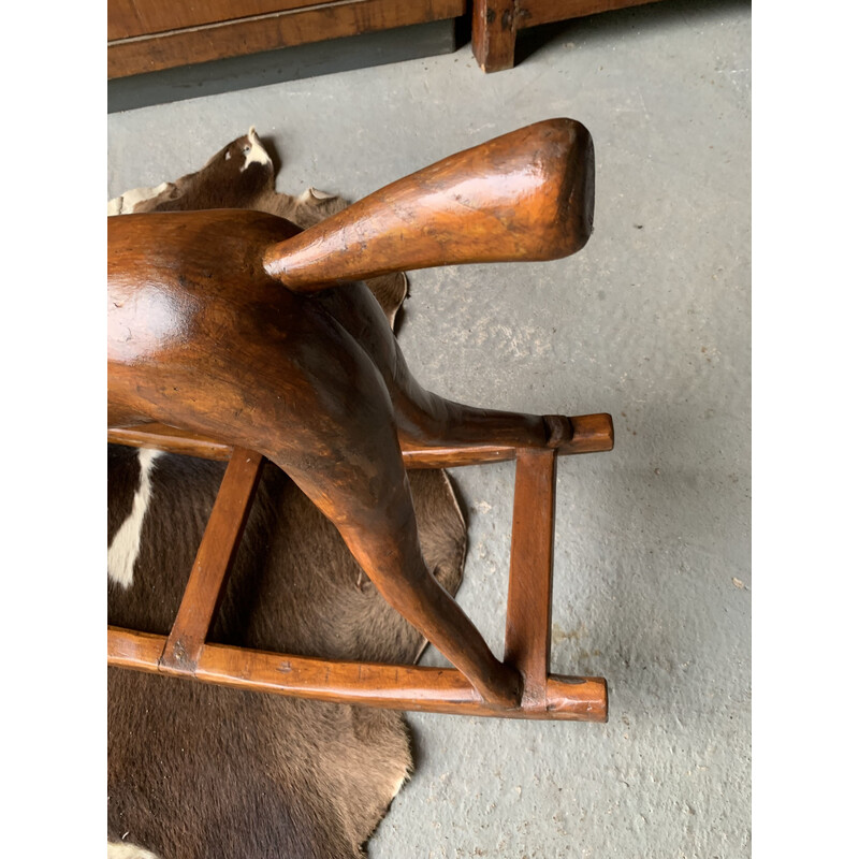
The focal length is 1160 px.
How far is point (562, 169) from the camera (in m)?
0.930
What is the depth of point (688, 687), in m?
1.626
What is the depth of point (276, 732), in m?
1.622
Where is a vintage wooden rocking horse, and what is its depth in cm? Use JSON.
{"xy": [352, 411], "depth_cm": 112.3}
